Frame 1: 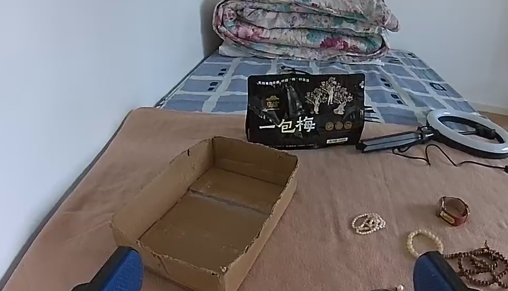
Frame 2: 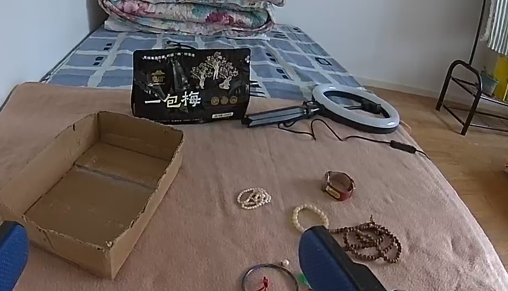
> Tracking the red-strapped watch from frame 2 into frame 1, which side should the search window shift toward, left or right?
right
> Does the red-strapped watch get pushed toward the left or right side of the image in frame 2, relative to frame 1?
left
